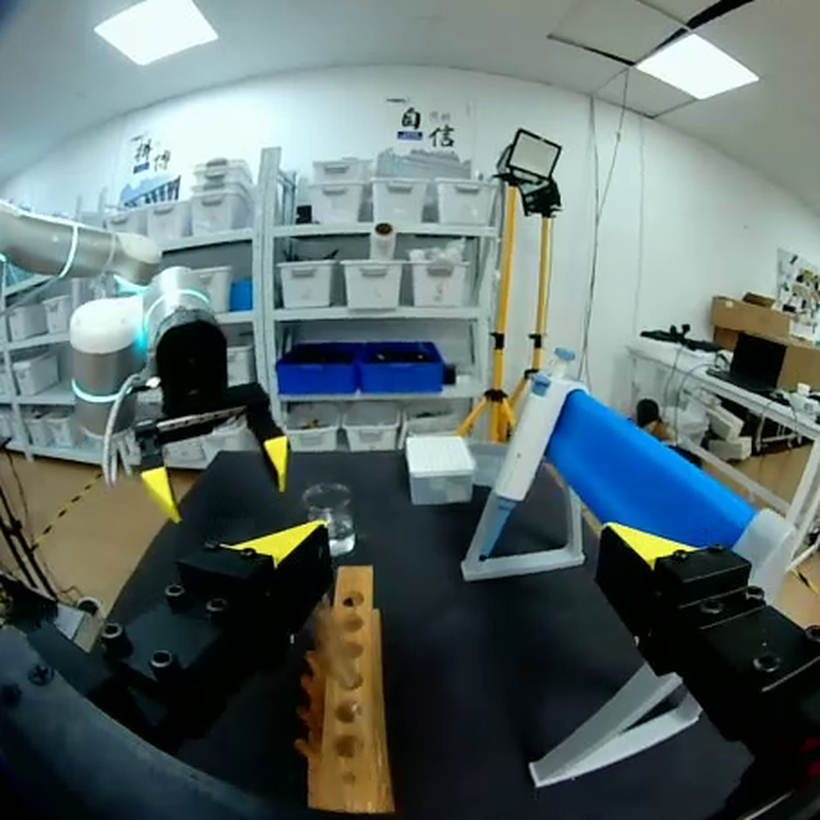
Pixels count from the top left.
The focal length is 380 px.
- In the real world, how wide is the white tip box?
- 10.3 cm.
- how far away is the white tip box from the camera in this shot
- 59.7 cm.
